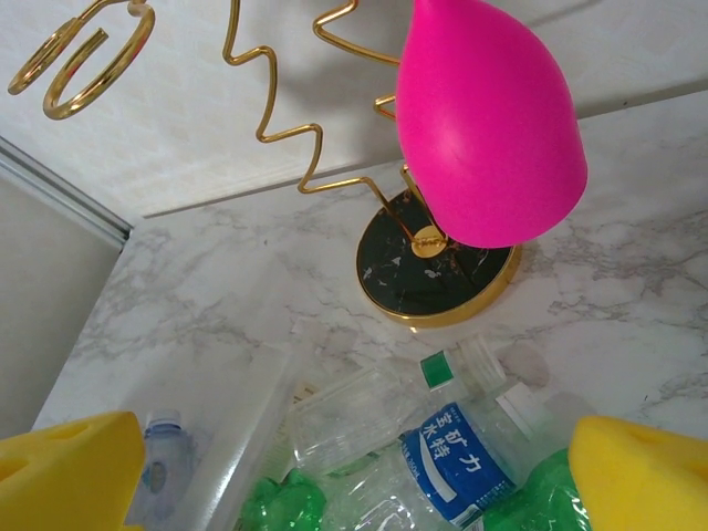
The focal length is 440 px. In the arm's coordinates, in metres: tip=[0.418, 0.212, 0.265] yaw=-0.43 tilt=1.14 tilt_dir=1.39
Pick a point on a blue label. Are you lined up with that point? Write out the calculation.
Blue label: at (455, 448)
Going straight down, the gripper lands: below the image
Gap right in the image ≈ -0.031 m
Gap up in the image ≈ 0.043 m
Image right, in the arm's axes = (cos(yaw), sin(yaw)) = (cos(-0.43), sin(-0.43)) = (0.909, -0.417)
Image up, in the arm's axes = (-sin(yaw), cos(yaw)) = (0.417, 0.909)
Move = gap right × image right + gap up × image up = -0.031 × (0.909, -0.417) + 0.043 × (0.417, 0.909) = (-0.010, 0.052) m
Target = tip + move = (0.418, 0.212) + (-0.010, 0.052) = (0.408, 0.264) m
Length of the move = √((-0.010)² + 0.052²) = 0.053 m
Lined up (within 0.02 m)? 0.053 ≥ 0.02, so no
